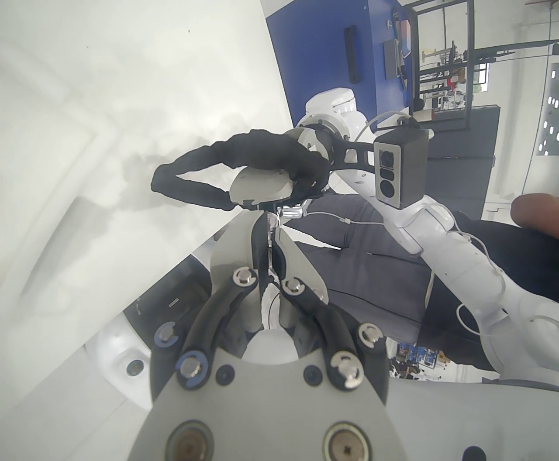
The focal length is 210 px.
### Checking: how far is the surface at 91,378 from the surface at 244,170?
119.4 cm.

### Checking: how far is the surface at 457,199 from the surface at 483,142?
102.9 cm.

### Checking: how far is the surface at 160,313 from the surface at 264,206?
80.5 cm.

### Tell me the distance from the viewpoint to the surface at 457,199.
371.1 cm.

### does the surface at 483,142 sit further than 100 cm away from the lens
Yes or no?
Yes.

### How far from the camera would you say the surface at 160,313 is?
77.1 cm.

